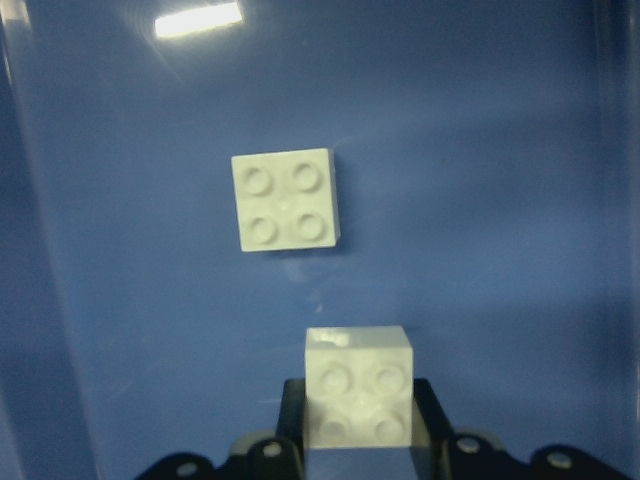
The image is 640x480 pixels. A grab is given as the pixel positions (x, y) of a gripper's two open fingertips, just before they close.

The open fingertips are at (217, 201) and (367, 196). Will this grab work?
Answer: Yes

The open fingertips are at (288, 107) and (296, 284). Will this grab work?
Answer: Yes

